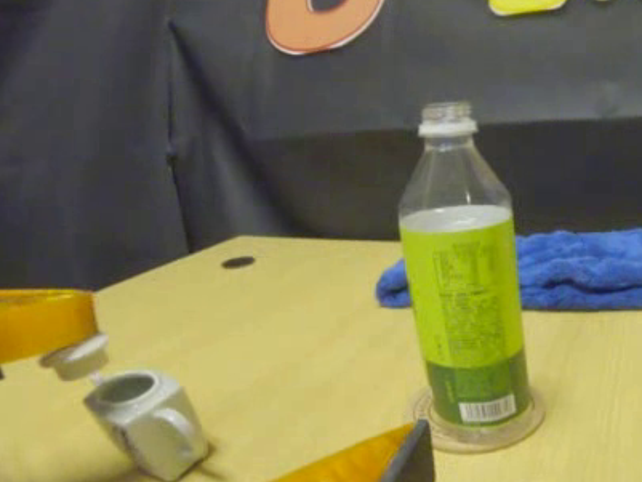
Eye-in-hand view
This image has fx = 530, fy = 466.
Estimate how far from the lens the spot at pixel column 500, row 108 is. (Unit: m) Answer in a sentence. The spot at pixel column 500, row 108 is at a depth of 0.649 metres.
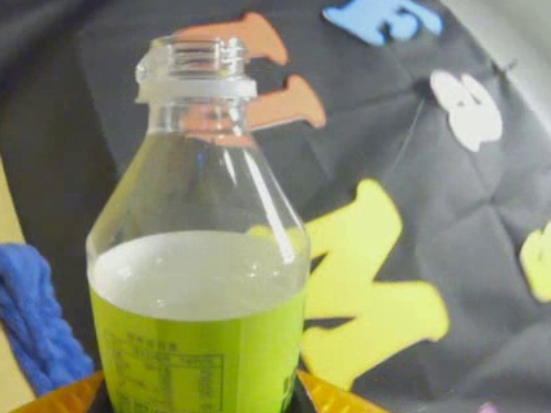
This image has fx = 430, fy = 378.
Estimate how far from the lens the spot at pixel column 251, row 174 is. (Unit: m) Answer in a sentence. The spot at pixel column 251, row 174 is at a depth of 0.110 metres.
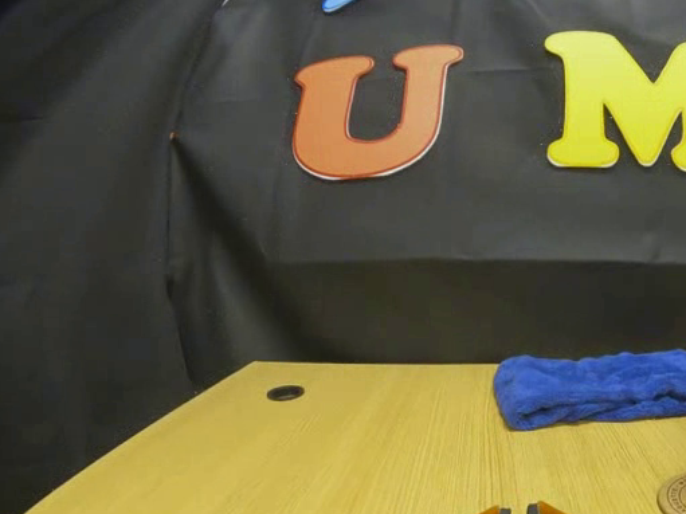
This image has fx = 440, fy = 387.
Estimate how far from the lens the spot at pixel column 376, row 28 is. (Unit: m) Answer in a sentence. The spot at pixel column 376, row 28 is at a depth of 0.724 metres.
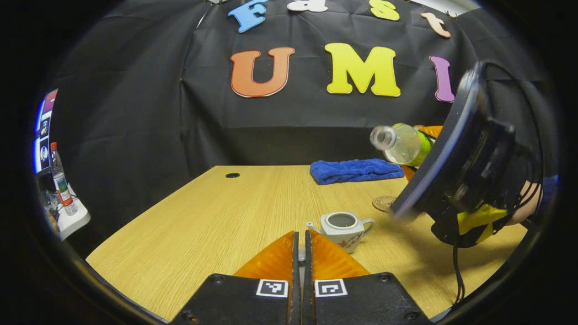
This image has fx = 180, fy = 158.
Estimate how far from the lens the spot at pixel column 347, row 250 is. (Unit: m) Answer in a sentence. The spot at pixel column 347, row 250 is at a depth of 0.214 metres.
